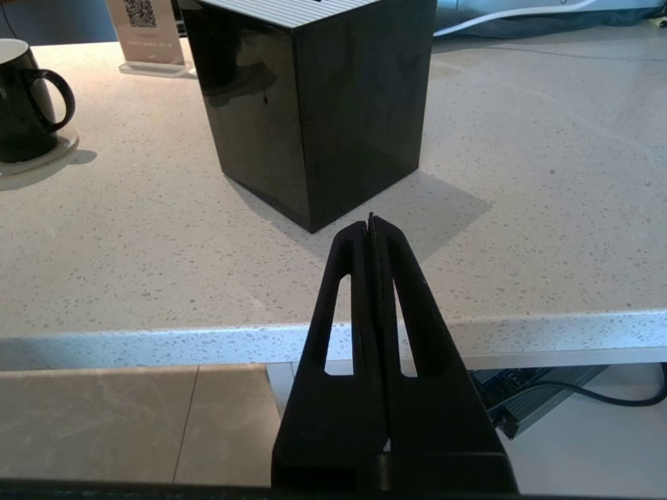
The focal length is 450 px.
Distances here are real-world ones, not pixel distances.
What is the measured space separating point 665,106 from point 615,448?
0.93m

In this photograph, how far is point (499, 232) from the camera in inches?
13.06

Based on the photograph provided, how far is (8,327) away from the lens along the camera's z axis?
11.47 inches

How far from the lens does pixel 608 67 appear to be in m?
0.53

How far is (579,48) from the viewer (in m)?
0.57

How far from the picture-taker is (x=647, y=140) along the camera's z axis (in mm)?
417

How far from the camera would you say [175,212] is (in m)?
0.37

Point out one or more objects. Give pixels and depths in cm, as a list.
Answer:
- counter [511,209]: 35.0 cm

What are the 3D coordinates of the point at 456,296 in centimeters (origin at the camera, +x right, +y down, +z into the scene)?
(7.9, 3.0, 28.9)

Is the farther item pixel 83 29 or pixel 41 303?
pixel 83 29

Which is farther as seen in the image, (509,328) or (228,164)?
(228,164)

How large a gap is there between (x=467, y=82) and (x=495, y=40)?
0.14 m

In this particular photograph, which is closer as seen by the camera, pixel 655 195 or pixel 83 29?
pixel 655 195

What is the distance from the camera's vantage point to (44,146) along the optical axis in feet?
1.47

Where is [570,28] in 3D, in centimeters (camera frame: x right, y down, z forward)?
(34.3, -32.2, 65.0)

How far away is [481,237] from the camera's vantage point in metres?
0.33

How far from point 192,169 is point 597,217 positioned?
13.43 inches

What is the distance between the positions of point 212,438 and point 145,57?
0.88 metres
